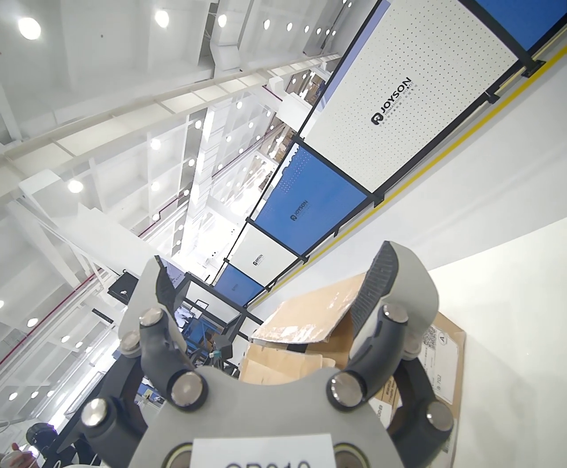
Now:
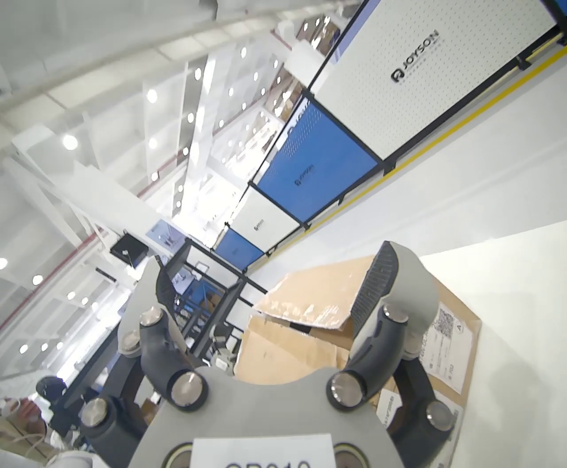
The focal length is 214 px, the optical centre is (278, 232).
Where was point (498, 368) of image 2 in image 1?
[485, 375]
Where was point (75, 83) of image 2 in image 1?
[84, 133]
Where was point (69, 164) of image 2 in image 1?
[73, 207]
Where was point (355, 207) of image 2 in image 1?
[350, 238]
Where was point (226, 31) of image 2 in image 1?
[223, 87]
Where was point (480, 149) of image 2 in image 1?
[462, 177]
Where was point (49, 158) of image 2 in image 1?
[53, 203]
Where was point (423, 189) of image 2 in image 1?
[414, 218]
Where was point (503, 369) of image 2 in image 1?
[489, 376]
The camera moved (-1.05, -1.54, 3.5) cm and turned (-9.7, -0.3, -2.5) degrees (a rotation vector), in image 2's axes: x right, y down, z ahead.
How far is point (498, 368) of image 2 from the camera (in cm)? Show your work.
In image 1: (485, 375)
Lens distortion: too large to triangulate
Estimated depth ≈ 21.4 cm
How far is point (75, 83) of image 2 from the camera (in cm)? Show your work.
In image 1: (84, 133)
Lens distortion: too large to triangulate
Estimated depth ≈ 327.4 cm
